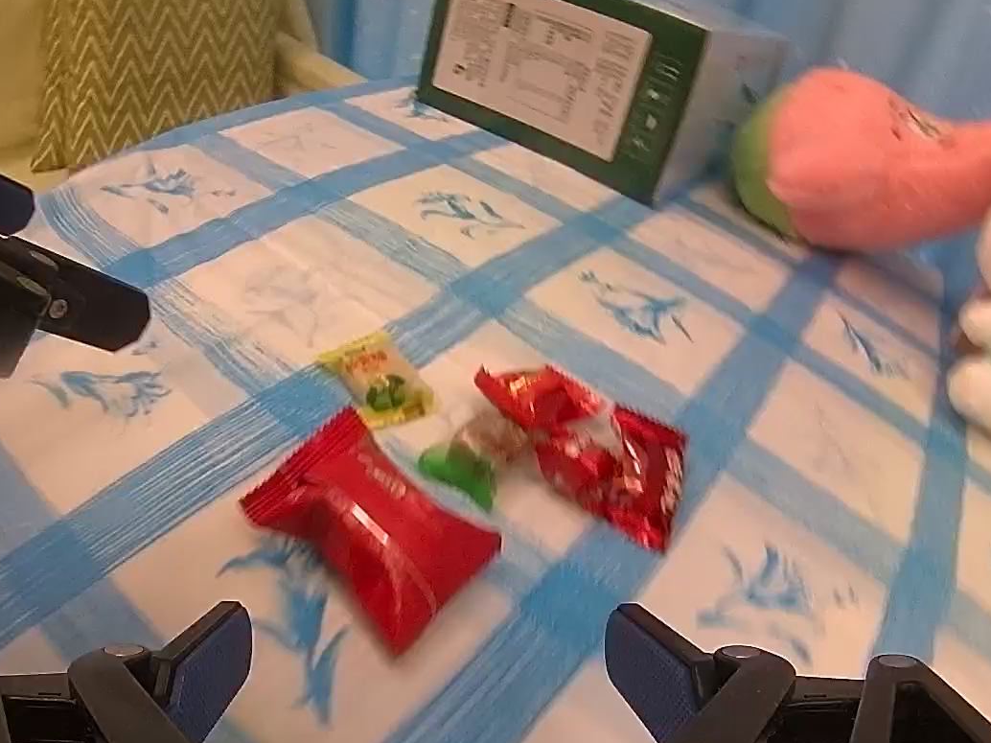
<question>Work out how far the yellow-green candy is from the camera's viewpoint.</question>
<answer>27.0 cm</answer>
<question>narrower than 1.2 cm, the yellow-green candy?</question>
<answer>no</answer>
